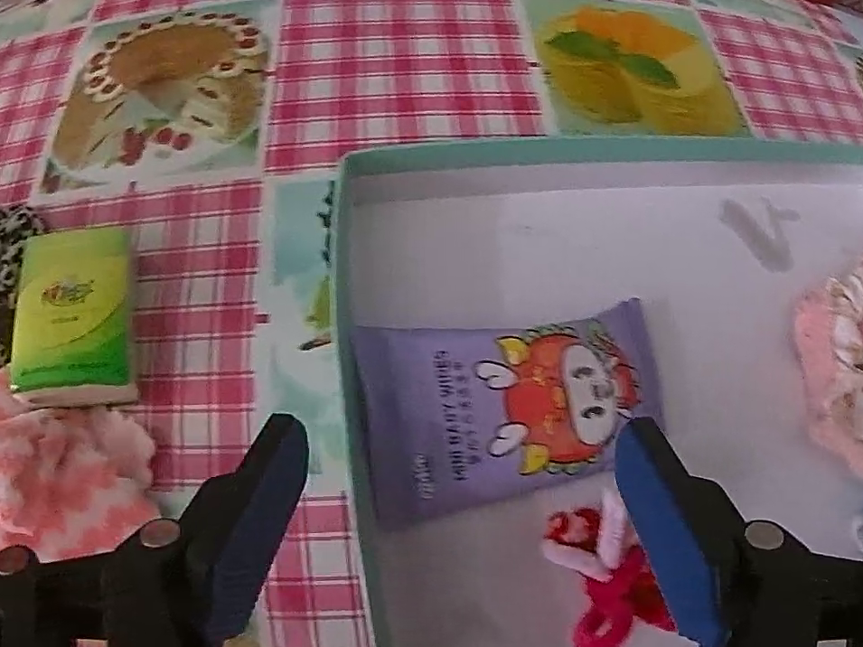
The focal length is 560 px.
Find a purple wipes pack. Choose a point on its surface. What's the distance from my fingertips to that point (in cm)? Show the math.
Where the fingertips would meet: pixel (454, 419), depth ≈ 13.1 cm
Purple wipes pack: pixel (506, 407), depth ≈ 16.9 cm
Ahead = object depth - fingertip depth = 16.9 - 13.1 = 3.8 cm
Right of the fingertips ≈ 1.6 cm
Down from the fingertips ≈ 0.7 cm
Straight-line distance = √(ahead² + right² + down²) = √(3.8² + 1.6² + 0.7²) = 4.2 cm
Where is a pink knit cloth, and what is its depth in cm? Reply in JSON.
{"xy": [32, 475], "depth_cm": 12.7}
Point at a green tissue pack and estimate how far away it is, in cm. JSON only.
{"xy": [77, 313], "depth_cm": 15.9}
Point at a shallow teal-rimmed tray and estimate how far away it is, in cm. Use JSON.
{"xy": [345, 316], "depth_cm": 17.1}
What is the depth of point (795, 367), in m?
0.20
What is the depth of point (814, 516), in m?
0.17
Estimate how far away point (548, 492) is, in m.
0.17
